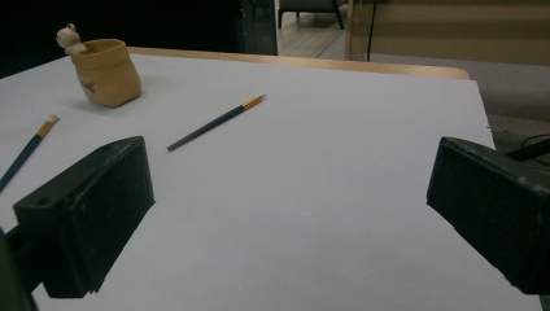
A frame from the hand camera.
### When you look at this photo, can you tell me which of the two, pixel (437, 266) or the tan sack-shaped pot at pixel (108, 71), is positioned farther away from the camera that took it?
the tan sack-shaped pot at pixel (108, 71)

### how far away is pixel (432, 131) from the camera in this shot
(Unit: inches)
11.0 inches

### What margin of depth does pixel (394, 57) have over pixel (236, 276) in inches?
49.8 inches

### Is pixel (62, 166) or is pixel (423, 51) the farther one from the camera?
pixel (423, 51)

### Where along the depth axis is pixel (116, 132), counting from the camera in inches?
13.3 inches

### Estimate the distance that separates the tan sack-shaped pot at pixel (108, 71) and pixel (62, 166). (Unit: inches)
5.8 inches

